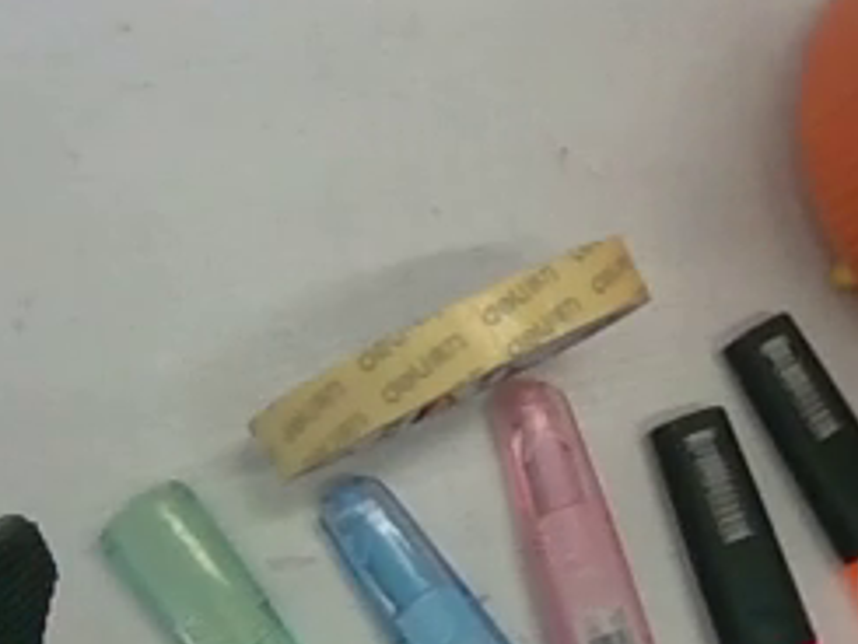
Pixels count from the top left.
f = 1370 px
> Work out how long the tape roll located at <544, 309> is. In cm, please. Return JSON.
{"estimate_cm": 10.2}
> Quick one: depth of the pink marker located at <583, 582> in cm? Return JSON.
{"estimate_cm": 37.5}
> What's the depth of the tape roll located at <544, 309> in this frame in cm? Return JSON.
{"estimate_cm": 32.1}
